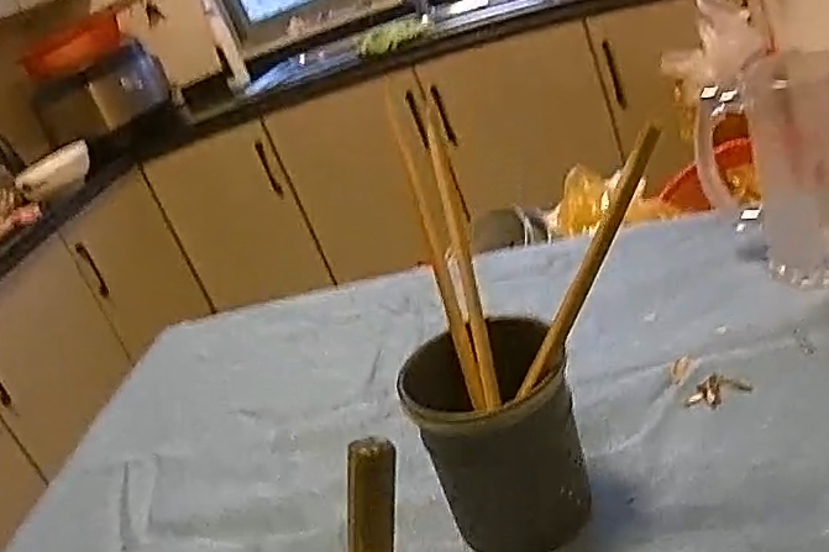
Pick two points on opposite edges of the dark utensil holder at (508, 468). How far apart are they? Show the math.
Physical size ≈ 7.0 cm
Edge pixels: (435, 467), (573, 409)
Apparent size = √((573 - 435)² + (467 - 409)²) = 150 px
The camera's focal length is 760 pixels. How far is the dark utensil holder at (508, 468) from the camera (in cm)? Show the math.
Depth = focal length · physical size / apparent size = 760 · 7.0 / 150 = 35.5 cm
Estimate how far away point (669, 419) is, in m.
0.42
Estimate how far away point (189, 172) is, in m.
1.74
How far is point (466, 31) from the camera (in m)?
1.40
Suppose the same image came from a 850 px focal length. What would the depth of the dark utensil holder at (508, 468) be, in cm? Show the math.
Depth = focal length · physical size / apparent size = 850 · 7.0 / 150 = 39.7 cm
